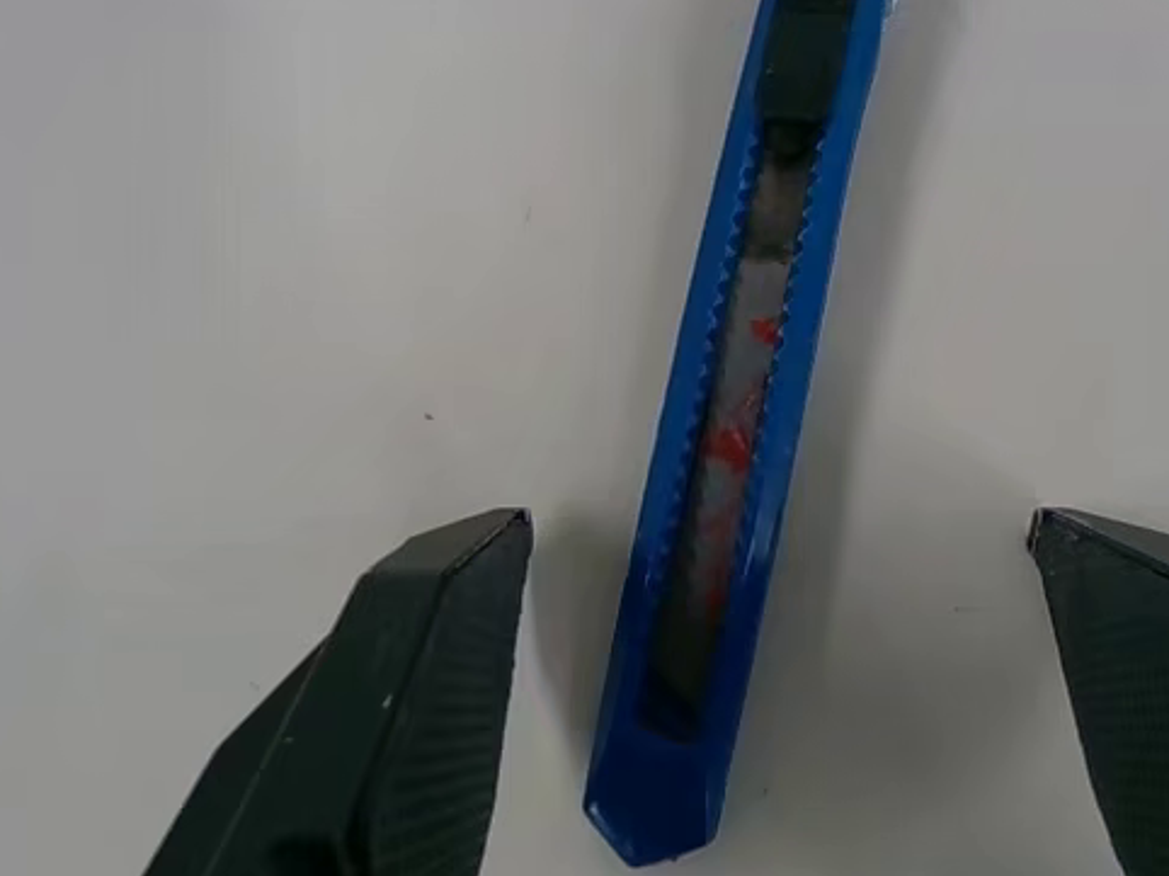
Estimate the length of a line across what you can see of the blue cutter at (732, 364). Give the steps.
Real size ≈ 1.5 cm
Edge pixels: (675, 352), (810, 381)
Size in the image = √((810 − 675)² + (381 − 352)²) = 138 px
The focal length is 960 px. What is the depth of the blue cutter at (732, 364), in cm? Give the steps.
Depth = focal length × real size ÷ size in the image = 960 × 1.5 ÷ 138 = 10.4 cm
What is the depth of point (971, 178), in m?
0.11
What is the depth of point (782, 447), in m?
0.10
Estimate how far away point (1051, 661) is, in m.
0.10
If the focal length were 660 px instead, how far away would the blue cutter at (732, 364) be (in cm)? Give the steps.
Depth = focal length × real size ÷ size in the image = 660 × 1.5 ÷ 138 = 7.2 cm
